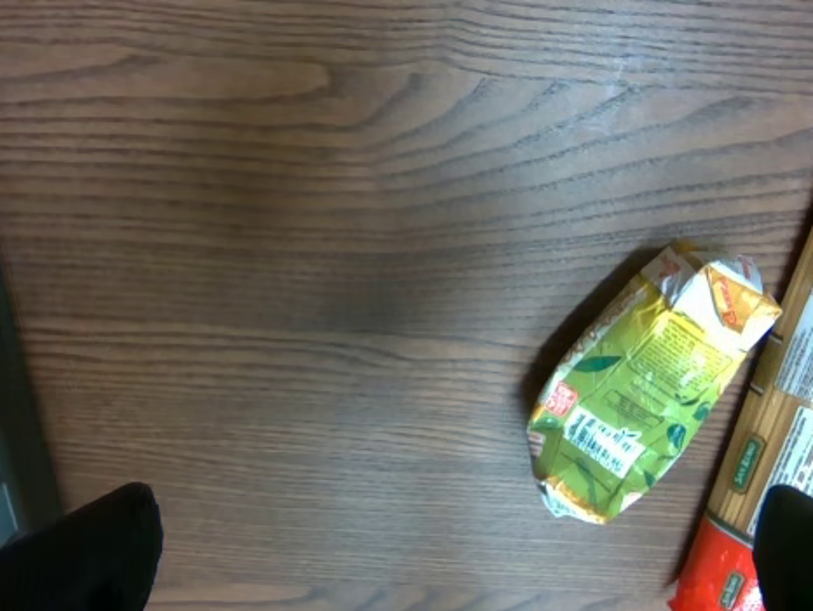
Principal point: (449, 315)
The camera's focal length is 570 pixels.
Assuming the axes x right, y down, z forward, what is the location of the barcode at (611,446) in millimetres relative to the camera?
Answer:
(75, 60, 262)
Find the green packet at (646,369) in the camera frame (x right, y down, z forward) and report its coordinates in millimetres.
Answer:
(85, 23, 244)
